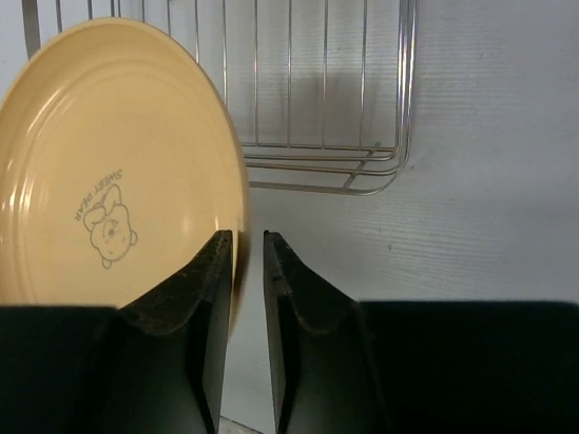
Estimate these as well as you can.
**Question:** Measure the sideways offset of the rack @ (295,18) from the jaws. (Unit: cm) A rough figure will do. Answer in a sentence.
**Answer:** Lining my fingers up with the rack @ (295,18) takes a sideways move of 4 cm right.

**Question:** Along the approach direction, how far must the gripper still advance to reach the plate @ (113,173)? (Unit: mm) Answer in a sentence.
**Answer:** The forward offset of the plate @ (113,173) from the gripper's fingertips along the approach axis is 59 mm.

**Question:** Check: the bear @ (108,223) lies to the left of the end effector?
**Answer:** yes

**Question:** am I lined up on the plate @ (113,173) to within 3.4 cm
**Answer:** no

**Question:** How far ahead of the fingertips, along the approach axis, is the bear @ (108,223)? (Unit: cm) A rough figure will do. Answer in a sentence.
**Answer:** The gripper's remaining advance to be level with the bear @ (108,223) is 4 cm.

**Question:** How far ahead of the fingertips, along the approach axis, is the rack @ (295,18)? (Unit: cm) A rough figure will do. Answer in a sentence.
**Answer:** Along where the gripper points, the separation between its tips and the rack @ (295,18) is 24 cm.

